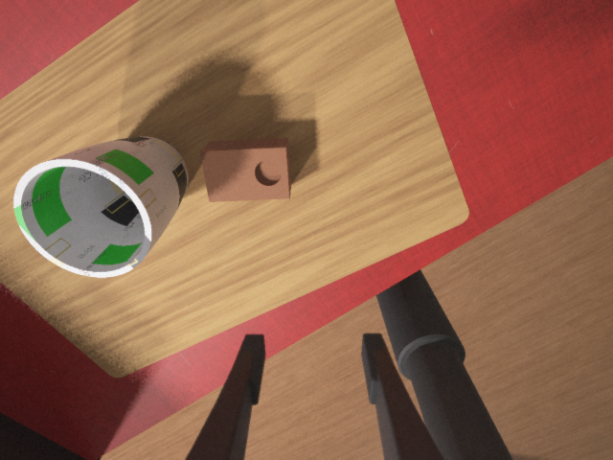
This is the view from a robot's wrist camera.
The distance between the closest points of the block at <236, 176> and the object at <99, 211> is 2 centimeters.
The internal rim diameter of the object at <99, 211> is 8 centimeters.
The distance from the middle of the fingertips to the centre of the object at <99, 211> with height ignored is 16 centimeters.
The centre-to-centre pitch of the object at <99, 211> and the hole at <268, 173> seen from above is 12 centimeters.
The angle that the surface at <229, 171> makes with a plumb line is 90 degrees.
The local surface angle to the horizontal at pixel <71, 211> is 87 degrees.
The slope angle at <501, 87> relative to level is 0 degrees.
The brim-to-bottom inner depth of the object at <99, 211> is 11 centimeters.
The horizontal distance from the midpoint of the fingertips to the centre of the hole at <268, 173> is 4 centimeters.
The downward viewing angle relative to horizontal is 63 degrees.
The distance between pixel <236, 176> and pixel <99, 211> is 13 centimeters.
